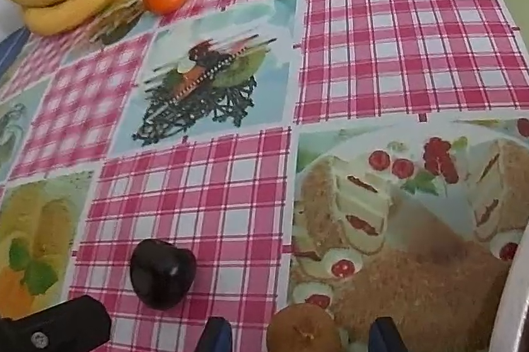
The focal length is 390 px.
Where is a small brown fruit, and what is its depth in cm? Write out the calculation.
Location: (303, 342)
Edge pixels: (267, 346), (340, 337)
Size in the image = sqrt((340 - 267)**2 + (346 - 337)**2) = 74 px
Actual size ~ 2.4 cm
Distance = focal length * actual size / size in the image = 390 * 2.4 / 74 = 12.6 cm
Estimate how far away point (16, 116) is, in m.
0.299
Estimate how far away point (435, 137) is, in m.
0.158
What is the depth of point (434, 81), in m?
0.171
